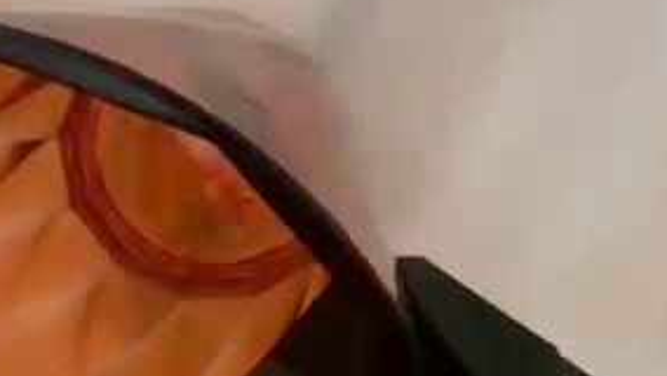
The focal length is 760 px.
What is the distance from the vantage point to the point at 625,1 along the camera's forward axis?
0.218 metres

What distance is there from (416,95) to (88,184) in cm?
9.0

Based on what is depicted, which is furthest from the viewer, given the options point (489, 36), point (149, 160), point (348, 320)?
point (489, 36)

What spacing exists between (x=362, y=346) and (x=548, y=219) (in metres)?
0.154

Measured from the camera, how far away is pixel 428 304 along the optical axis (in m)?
0.089

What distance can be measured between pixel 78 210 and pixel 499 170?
11.4 cm

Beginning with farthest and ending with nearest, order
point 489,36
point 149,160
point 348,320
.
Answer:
point 489,36
point 149,160
point 348,320

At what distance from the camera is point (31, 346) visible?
0.184 meters

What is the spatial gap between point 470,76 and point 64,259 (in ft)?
0.386

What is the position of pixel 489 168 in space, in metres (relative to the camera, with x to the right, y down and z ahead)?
(0.044, -0.006, 0.215)

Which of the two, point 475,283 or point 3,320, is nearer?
point 3,320

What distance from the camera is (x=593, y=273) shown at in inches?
8.80

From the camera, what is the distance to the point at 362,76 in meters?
0.206

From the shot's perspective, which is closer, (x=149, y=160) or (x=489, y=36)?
(x=149, y=160)

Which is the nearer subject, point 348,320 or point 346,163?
point 348,320

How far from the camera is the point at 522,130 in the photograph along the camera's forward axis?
0.216m

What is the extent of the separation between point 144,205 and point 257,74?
0.046m

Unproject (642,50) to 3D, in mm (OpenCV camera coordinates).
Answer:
(89, -40, 220)

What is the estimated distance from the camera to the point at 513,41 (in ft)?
0.698

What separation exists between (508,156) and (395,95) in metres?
0.037

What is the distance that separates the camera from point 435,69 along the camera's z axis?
0.210m

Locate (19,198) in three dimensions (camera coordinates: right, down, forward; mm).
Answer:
(-76, 3, 183)

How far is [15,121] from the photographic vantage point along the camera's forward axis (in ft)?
0.587
